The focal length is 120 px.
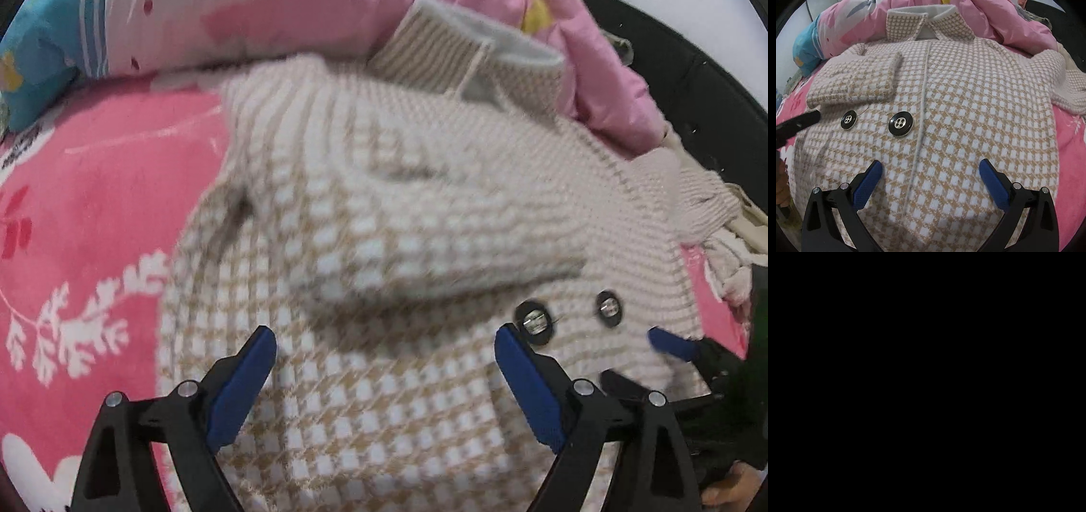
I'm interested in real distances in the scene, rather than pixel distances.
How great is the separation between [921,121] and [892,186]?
0.067 meters

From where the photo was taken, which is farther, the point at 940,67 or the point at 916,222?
the point at 940,67

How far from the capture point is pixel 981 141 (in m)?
0.103

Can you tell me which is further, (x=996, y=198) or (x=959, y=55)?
(x=959, y=55)

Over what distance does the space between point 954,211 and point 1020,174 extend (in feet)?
0.231

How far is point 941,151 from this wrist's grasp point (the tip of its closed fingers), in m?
0.033

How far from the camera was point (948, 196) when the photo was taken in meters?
0.084

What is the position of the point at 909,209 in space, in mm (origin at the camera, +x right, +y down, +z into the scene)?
(-17, 66, 80)

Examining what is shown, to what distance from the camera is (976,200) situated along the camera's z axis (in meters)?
0.080

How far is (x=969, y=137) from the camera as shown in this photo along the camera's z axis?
106 mm

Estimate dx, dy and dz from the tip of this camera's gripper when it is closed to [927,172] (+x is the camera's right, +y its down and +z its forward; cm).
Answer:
(-0.3, 0.0, -3.4)

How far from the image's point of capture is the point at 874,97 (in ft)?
0.448

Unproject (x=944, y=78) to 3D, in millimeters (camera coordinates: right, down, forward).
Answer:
(19, -66, 148)

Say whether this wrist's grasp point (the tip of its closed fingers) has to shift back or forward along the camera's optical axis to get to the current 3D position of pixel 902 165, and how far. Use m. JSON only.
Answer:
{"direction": "back", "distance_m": 0.031}

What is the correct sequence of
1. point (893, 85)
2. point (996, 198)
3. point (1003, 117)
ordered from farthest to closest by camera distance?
point (893, 85), point (1003, 117), point (996, 198)

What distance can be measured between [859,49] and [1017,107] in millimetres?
403

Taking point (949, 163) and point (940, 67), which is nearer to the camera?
point (949, 163)

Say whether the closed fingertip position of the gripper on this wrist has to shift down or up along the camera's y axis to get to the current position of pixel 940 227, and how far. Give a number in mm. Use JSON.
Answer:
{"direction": "down", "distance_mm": 44}

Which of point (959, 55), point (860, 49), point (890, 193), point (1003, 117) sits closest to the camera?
point (890, 193)

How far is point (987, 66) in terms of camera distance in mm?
160

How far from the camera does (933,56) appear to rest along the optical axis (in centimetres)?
18.7

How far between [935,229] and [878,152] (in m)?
0.086

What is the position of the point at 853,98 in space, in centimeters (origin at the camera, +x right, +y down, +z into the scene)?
(-10.3, -4.0, 13.4)

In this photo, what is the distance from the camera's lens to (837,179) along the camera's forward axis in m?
0.092

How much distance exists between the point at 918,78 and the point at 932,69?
3.1 cm

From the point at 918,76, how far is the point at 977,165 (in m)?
0.133

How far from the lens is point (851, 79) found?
135 mm
